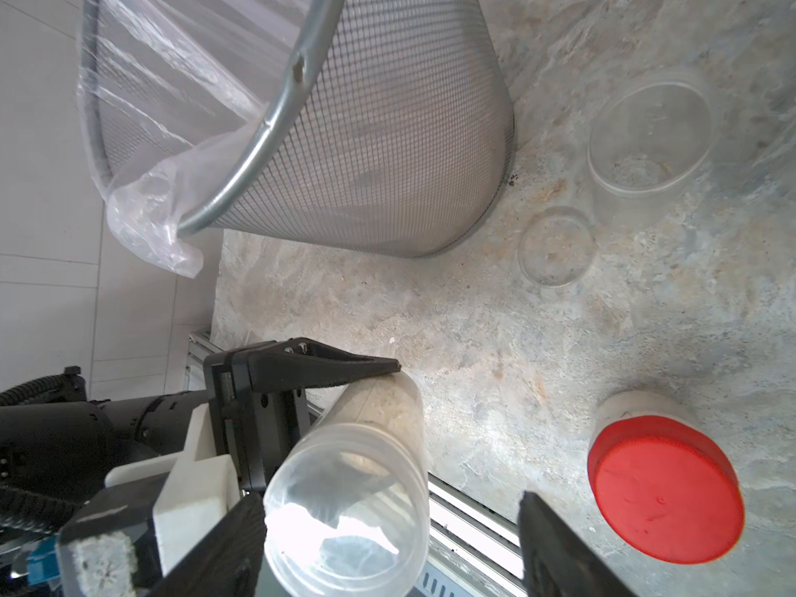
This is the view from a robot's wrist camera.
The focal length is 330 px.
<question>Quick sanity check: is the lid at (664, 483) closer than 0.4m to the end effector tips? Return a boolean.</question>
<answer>true</answer>
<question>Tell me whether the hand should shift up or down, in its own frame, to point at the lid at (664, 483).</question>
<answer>down</answer>
